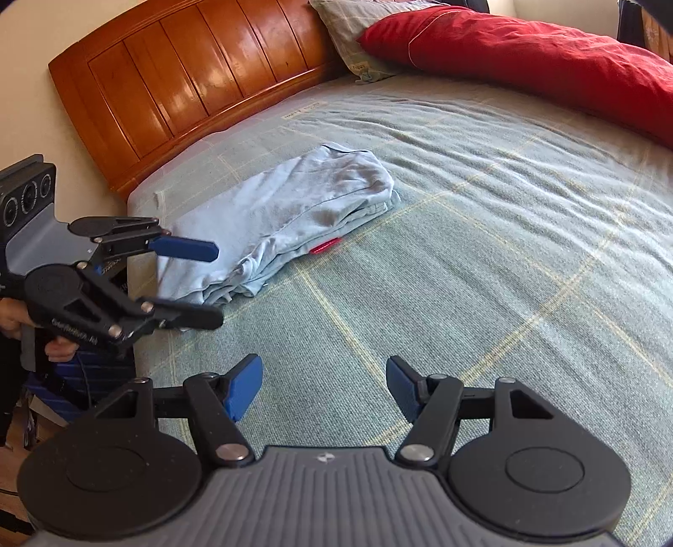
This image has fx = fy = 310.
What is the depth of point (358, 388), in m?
0.192
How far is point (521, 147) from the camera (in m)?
0.331
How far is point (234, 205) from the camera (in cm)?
36.4
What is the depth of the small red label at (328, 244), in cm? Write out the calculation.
Physical size ≈ 3.2 cm
Endpoints: (311, 253), (341, 238)
Size in pixels = √((341 - 311)² + (253 - 238)²) = 34 px
Depth = focal length · physical size / size in pixels = 310 · 3.2 / 34 = 29.2 cm
